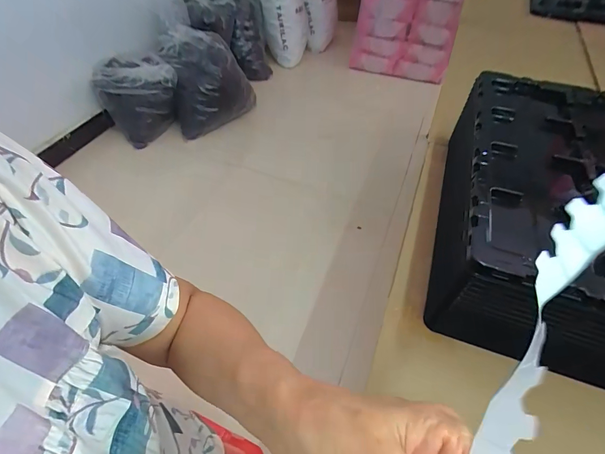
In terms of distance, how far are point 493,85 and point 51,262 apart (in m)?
0.540

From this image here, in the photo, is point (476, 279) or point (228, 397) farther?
point (476, 279)

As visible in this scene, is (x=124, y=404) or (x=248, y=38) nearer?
(x=124, y=404)

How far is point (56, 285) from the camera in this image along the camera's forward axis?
20.6cm

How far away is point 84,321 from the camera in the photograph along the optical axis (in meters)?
0.219

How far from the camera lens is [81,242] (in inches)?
8.92

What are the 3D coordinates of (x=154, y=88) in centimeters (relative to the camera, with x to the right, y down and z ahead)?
(-66.7, -62.7, 151.3)

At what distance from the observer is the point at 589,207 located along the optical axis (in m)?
0.180

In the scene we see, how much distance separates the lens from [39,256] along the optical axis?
0.197 m

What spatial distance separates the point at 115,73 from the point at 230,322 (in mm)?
1665

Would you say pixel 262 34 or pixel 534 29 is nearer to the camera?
pixel 534 29

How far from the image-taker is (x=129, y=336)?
0.925 feet

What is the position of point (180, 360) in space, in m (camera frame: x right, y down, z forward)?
(-0.117, 0.127, 0.320)

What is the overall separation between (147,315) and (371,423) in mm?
205

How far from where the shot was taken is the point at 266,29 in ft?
7.269

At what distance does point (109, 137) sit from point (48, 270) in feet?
6.132

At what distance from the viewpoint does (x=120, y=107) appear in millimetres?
1530

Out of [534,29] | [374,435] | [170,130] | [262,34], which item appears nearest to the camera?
[374,435]

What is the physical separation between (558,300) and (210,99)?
1.637m

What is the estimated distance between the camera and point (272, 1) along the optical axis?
193.6 cm

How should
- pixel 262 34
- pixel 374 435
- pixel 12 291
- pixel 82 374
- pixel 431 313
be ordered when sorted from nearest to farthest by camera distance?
1. pixel 374 435
2. pixel 12 291
3. pixel 82 374
4. pixel 431 313
5. pixel 262 34

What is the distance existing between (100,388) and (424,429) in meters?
0.195

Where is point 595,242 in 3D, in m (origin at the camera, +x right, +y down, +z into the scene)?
(0.158, 0.008, 0.181)
